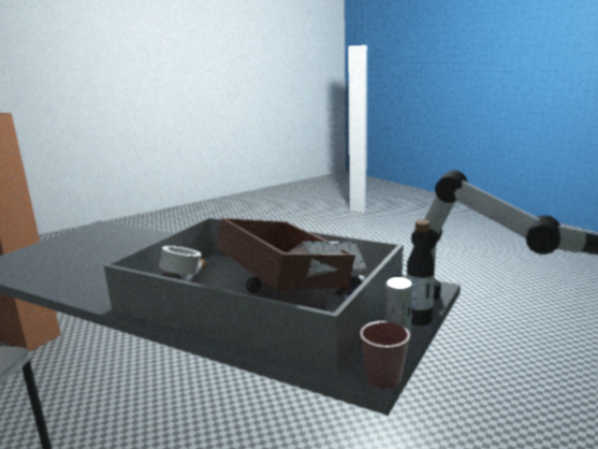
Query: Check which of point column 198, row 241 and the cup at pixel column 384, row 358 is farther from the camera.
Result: It's point column 198, row 241.
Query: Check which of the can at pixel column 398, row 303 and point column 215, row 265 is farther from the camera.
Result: It's point column 215, row 265.
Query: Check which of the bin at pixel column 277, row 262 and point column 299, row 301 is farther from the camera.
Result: It's point column 299, row 301.
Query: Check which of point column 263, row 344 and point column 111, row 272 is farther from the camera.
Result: It's point column 111, row 272.
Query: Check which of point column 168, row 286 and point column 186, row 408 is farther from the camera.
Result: It's point column 186, row 408.
